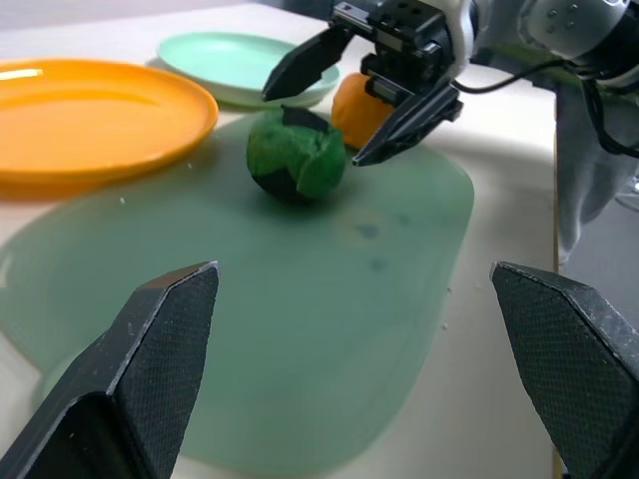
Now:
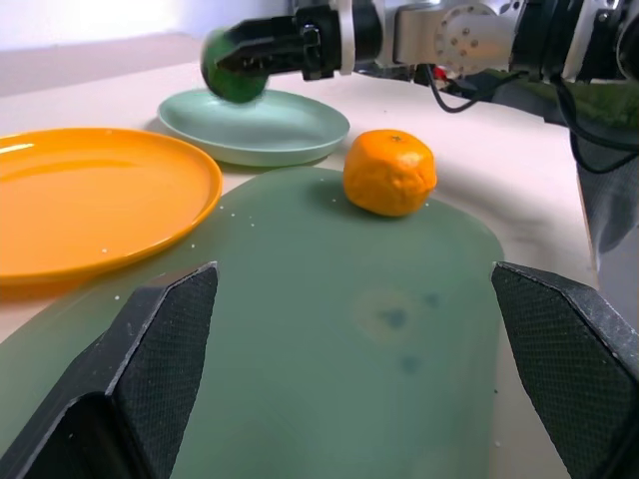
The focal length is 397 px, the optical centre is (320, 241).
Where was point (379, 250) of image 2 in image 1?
[360, 181]
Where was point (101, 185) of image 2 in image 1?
[105, 111]
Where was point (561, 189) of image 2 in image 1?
[539, 144]
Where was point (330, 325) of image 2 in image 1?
[310, 233]
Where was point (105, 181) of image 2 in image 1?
[108, 108]
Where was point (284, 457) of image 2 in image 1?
[262, 321]
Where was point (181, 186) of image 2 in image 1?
[180, 116]
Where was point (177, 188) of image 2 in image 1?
[176, 117]
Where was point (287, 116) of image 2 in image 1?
hidden
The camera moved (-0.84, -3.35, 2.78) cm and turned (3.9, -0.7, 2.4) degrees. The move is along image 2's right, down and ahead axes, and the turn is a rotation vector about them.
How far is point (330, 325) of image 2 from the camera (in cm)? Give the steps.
In image 1: (310, 233)
Lens distortion: small
With the camera's turn undone = (310, 233) rotated by (-3.9, 0.7, -2.4) degrees = (315, 260)
Disparity in y = 260 - 325 = -65 px
Pixels from centre = 260 - 241 = 19 px
Depth = (focal length * move down - pixels from centre * move ahead) / disparity = (397 * (-3.35) - 19 * 2.78) / (-65) = (-1329.95 - 52.82) / (-65) = -1382.77 / (-65) = 21.3 cm
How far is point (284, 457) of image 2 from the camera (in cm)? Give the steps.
In image 1: (262, 321)
Lens distortion: small
With the camera's turn undone = (262, 321) rotated by (-3.9, 0.7, -2.4) degrees = (270, 352)
Disparity in y = 352 - 457 = -105 px
Pixels from centre = 352 - 241 = 111 px
Depth = (focal length * move down - pixels from centre * move ahead) / disparity = (397 * (-3.35) - 111 * 2.78) / (-105) = (-1329.95 - 308.58) / (-105) = -1638.53 / (-105) = 15.6 cm
